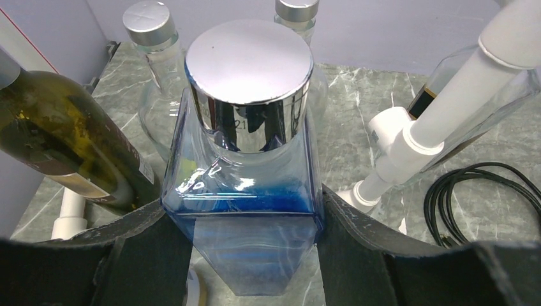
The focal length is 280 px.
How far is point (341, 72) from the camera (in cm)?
49.4
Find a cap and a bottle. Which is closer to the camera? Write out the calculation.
Cap: pixel (149, 25), depth ≈ 18.8 cm
Bottle: pixel (60, 135), depth ≈ 21.0 cm
Compare the depths: 18.8 < 21.0
Closer to the camera: cap
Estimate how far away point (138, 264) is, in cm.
7.7
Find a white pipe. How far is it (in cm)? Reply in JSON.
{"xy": [70, 223], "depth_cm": 32.8}
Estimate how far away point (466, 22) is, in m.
0.411
